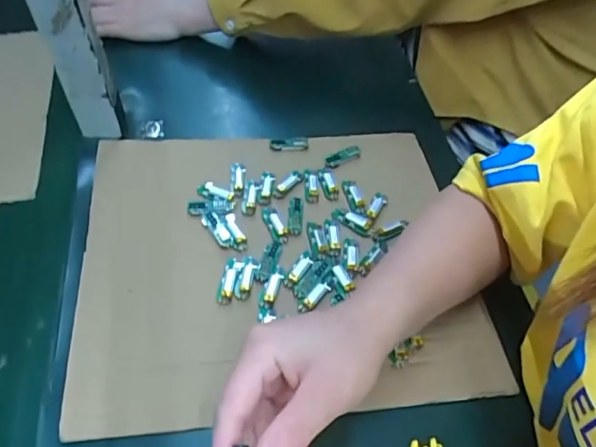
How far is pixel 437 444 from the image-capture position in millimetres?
354

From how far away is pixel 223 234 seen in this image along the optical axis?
0.436m

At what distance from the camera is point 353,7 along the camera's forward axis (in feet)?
1.758

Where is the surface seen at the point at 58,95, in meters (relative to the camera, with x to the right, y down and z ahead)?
(-0.231, -0.123, 0.446)

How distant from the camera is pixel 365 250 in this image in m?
0.451

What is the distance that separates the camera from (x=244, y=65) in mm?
636

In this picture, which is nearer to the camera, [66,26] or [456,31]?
[66,26]

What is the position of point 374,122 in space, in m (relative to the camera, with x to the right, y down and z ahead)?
(0.100, -0.135, 0.637)

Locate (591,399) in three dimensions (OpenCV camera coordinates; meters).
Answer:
(0.147, 0.089, 0.246)

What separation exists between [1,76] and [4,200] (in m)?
0.126

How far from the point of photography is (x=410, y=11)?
0.545m

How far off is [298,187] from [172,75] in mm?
238

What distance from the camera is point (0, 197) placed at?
1.522ft

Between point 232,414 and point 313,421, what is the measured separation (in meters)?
0.041

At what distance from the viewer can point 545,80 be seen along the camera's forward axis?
25.73 inches

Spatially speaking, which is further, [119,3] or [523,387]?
[119,3]

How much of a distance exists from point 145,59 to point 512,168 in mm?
456

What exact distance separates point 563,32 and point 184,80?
1.568 feet

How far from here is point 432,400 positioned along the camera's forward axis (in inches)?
14.67

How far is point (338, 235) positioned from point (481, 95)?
1.117 feet

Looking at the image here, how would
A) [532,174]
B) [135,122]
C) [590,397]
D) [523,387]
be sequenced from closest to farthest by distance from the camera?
[590,397] < [532,174] < [523,387] < [135,122]

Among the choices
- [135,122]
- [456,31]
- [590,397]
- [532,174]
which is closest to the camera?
[590,397]

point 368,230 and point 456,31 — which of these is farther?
point 456,31
